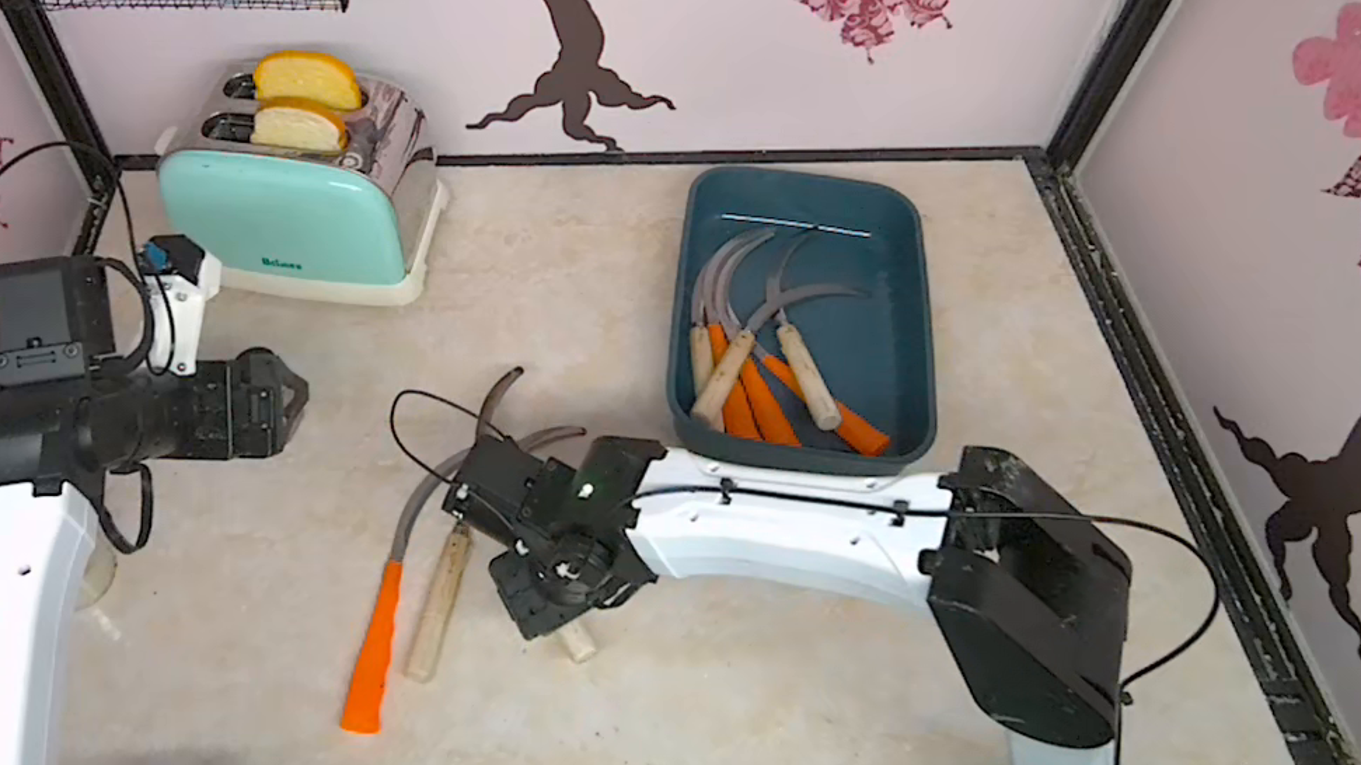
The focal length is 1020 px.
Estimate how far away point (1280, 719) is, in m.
0.837
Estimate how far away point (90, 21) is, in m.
1.144
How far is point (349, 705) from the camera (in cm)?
83.0
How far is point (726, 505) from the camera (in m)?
0.564
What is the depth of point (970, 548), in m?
0.523
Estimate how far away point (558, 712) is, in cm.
83.4
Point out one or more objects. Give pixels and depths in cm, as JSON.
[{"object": "wooden handle sickle", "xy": [702, 331], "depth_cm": 105.4}, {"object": "pale bread slice", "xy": [300, 123], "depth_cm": 99.3}, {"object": "yellow bread slice", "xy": [279, 73], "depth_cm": 102.8}]
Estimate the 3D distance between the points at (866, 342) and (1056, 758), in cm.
52.1
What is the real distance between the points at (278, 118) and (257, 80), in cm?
6.5
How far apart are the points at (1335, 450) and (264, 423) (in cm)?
88.4
